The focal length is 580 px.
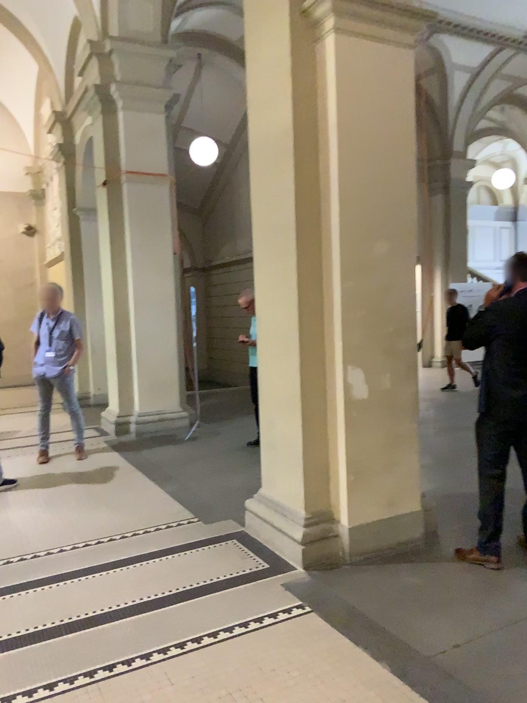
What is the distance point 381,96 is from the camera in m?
3.39

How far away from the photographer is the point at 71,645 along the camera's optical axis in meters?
2.66

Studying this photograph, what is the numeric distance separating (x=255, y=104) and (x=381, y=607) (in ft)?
9.74

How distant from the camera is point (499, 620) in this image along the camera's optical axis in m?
2.76

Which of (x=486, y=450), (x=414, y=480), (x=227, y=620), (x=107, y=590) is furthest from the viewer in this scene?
(x=414, y=480)

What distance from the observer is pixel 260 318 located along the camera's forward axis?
3725 mm

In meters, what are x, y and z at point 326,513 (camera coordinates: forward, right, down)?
(3.56, 0.38, 1.00)

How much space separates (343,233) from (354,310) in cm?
45

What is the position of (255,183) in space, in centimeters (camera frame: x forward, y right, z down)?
(371, -6, -105)

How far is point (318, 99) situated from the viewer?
10.9 feet

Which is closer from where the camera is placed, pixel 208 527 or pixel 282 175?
pixel 282 175

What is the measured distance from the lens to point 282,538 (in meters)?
3.61

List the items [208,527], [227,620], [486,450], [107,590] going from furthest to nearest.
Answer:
1. [208,527]
2. [486,450]
3. [107,590]
4. [227,620]

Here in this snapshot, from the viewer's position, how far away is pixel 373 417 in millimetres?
3479

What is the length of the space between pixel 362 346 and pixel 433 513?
4.80 feet

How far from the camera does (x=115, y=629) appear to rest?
2.78 metres

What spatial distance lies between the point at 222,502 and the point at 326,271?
6.84 ft

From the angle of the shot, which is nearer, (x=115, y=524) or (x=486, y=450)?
(x=486, y=450)

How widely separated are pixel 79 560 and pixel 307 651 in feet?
5.46

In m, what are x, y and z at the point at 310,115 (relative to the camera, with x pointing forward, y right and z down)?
(3.34, 0.26, -1.34)

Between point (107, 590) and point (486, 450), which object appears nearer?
point (107, 590)

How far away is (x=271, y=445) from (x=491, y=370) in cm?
139

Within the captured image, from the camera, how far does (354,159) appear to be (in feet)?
11.0
